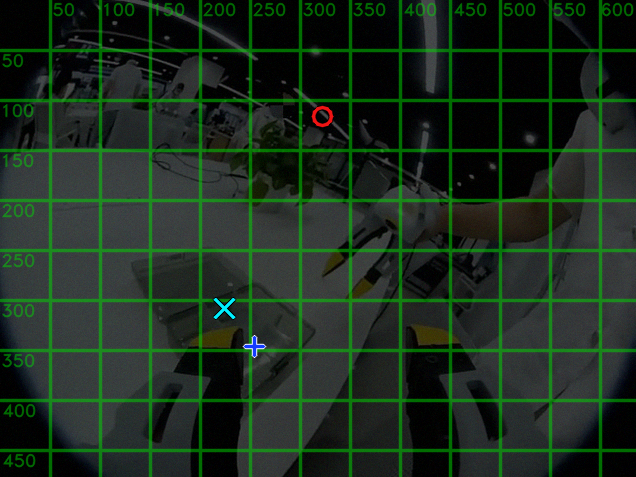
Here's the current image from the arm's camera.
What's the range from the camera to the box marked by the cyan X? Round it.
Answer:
0.25 m
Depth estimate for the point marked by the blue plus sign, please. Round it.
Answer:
0.25 m
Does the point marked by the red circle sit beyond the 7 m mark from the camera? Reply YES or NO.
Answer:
NO
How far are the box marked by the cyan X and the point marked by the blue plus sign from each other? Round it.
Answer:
0.07 m
